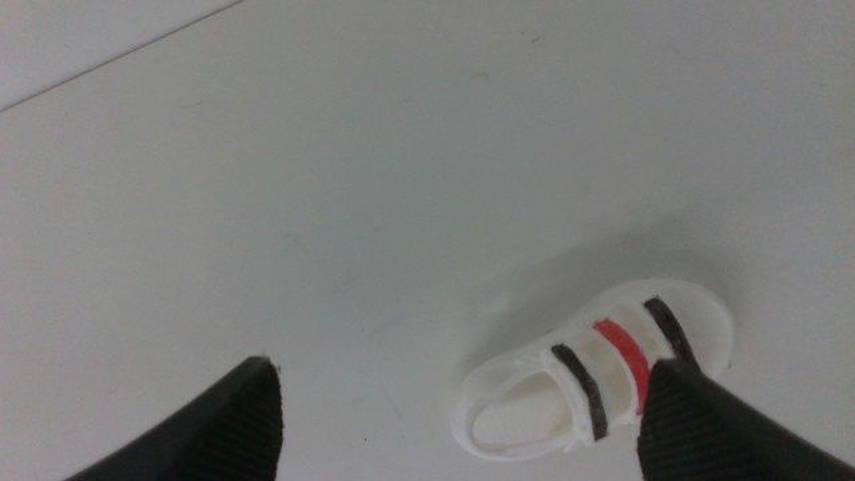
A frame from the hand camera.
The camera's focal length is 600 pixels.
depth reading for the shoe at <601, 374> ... 25 cm
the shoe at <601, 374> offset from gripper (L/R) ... 7 cm right
